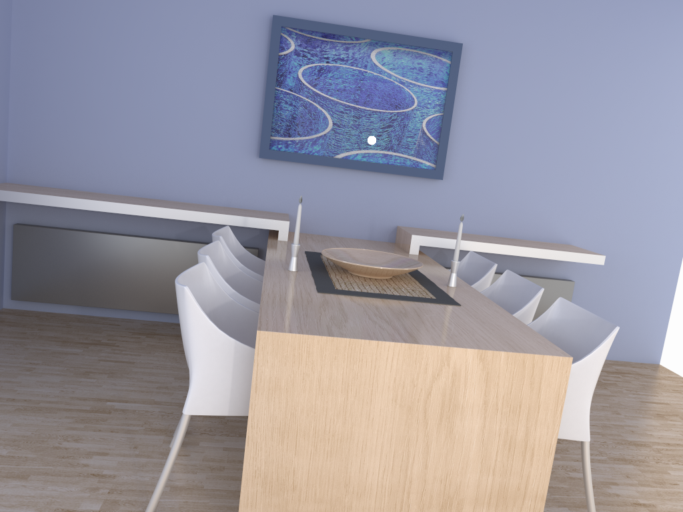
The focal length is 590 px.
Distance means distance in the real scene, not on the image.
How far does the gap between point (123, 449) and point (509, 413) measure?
152 cm

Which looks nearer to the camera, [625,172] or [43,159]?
[43,159]

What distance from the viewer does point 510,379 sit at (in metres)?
1.87

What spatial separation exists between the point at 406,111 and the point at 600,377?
2.24 metres

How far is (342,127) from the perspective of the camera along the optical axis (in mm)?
3916

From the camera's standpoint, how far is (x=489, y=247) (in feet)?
12.3

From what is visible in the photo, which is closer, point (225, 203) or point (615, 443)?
point (615, 443)

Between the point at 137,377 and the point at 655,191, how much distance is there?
12.2ft

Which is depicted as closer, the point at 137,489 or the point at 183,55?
the point at 137,489

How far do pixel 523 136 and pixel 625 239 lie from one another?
1.10 m

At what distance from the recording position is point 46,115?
3777mm

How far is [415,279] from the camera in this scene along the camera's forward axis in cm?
288

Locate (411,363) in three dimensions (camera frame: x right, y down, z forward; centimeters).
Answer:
(22, 33, 183)

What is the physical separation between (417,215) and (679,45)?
218 cm

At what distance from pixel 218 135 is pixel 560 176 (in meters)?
2.40

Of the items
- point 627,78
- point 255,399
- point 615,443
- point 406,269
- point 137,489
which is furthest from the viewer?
point 627,78

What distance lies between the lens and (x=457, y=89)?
402 centimetres

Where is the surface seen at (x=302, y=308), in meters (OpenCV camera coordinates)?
(-0.14, 0.18, 2.08)

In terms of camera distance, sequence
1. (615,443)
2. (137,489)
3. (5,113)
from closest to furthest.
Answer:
(137,489)
(615,443)
(5,113)

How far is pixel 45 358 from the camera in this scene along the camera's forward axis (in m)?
3.20

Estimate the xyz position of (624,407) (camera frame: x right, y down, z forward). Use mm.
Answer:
(1694, 904, 3540)

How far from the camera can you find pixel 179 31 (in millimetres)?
3774

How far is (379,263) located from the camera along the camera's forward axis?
3.00m
